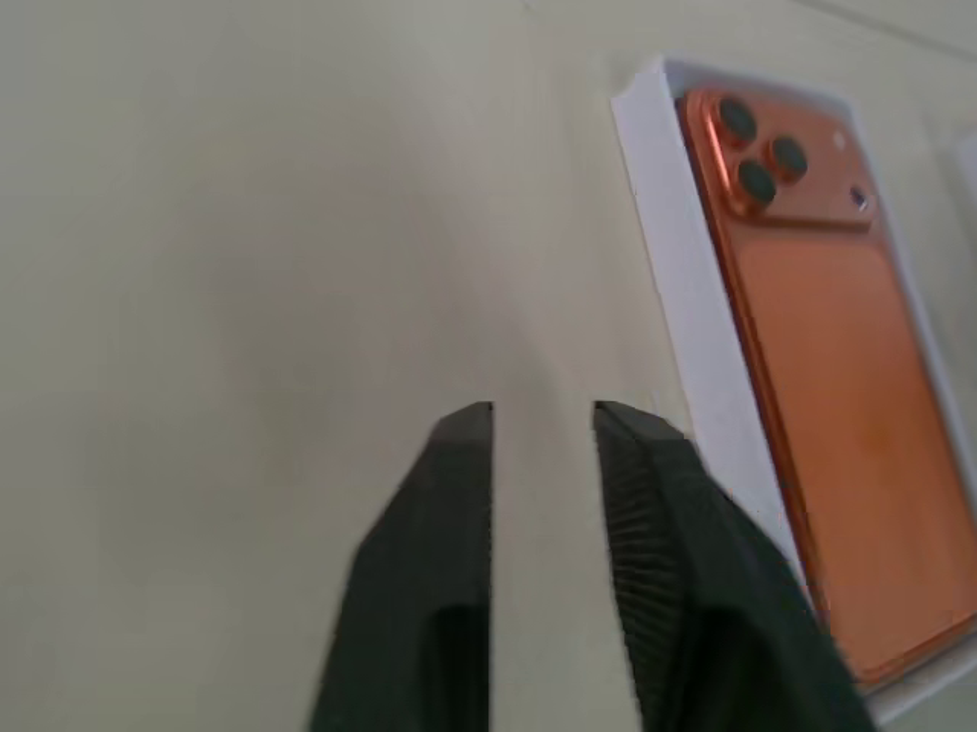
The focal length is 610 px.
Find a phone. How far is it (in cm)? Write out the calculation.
Location: (849, 412)
Opposite edges: (759, 94), (921, 660)
Size in pixels = √((921 − 759)² + (660 − 94)²) = 589 px
Real size ≈ 16.0 cm
Depth = focal length × real size / size in pixels = 610 × 16.0 / 589 = 16.6 cm
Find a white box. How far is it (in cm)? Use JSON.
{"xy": [727, 427], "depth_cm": 15.3}
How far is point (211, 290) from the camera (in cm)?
11.5
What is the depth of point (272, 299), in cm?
12.0
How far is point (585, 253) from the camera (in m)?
0.162
